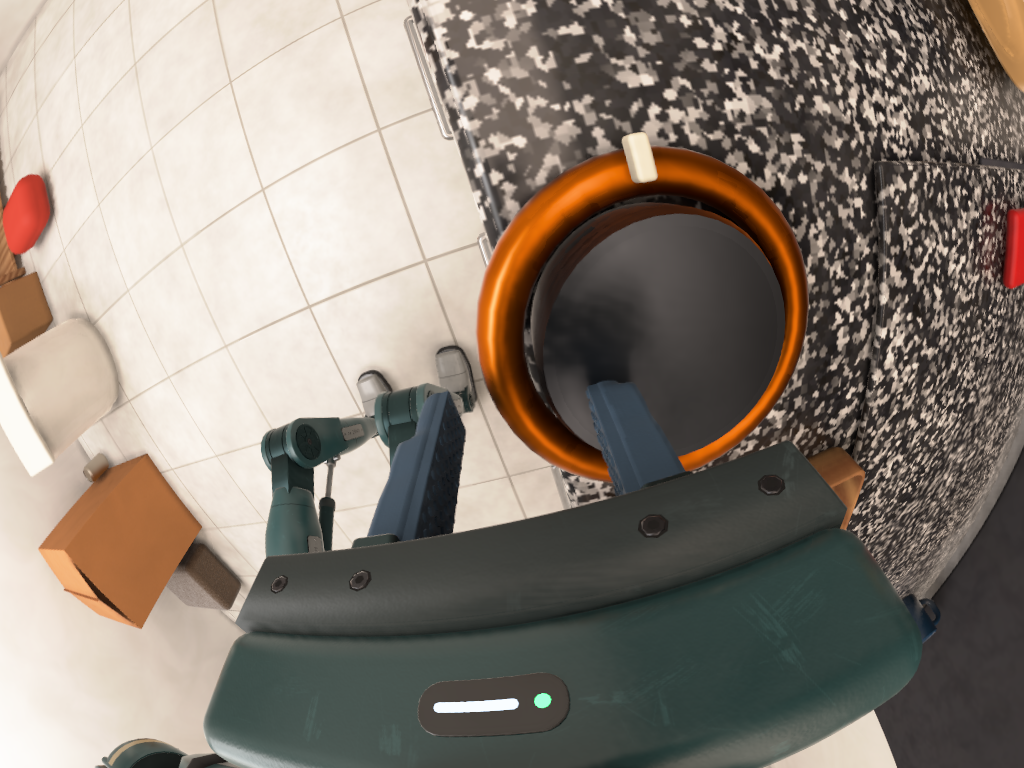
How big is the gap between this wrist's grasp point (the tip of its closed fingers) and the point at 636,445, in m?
0.068

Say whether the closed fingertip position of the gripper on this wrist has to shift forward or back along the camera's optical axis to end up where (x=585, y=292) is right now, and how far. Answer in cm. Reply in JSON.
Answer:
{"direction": "back", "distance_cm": 4.3}

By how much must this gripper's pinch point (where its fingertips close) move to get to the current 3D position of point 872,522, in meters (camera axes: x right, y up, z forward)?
(0.286, -0.107, 0.061)

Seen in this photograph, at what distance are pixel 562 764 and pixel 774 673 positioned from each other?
0.025 m

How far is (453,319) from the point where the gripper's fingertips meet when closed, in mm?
968

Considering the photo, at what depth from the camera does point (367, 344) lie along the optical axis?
111.6 centimetres

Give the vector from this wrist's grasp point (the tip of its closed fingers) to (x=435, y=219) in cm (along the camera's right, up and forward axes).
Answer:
(-19.9, 42.8, 80.7)

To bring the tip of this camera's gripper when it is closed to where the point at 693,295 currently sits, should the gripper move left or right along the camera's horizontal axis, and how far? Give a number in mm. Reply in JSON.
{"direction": "right", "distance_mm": 52}

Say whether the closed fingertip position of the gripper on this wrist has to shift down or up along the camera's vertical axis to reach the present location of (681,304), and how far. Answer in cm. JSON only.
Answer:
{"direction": "up", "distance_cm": 2.8}

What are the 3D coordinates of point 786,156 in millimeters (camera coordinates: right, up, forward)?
(109, 90, 114)

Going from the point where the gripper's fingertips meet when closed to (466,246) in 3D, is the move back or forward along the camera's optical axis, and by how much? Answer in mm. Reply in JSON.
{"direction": "forward", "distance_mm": 844}

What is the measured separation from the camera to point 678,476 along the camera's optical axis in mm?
77

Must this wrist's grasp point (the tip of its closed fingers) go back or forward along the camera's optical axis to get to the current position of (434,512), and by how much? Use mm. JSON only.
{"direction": "back", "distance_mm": 51}

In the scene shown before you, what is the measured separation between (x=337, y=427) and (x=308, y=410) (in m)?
0.472

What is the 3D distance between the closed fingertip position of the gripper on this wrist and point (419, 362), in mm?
1033

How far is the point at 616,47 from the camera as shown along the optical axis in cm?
10.0

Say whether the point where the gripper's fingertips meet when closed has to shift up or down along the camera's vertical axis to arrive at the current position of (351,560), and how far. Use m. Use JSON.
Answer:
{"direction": "down", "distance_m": 0.029}

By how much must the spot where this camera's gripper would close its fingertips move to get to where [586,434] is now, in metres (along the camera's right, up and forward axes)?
(0.023, -0.013, -0.020)

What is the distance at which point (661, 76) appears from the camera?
0.104m

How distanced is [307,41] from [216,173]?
465 millimetres
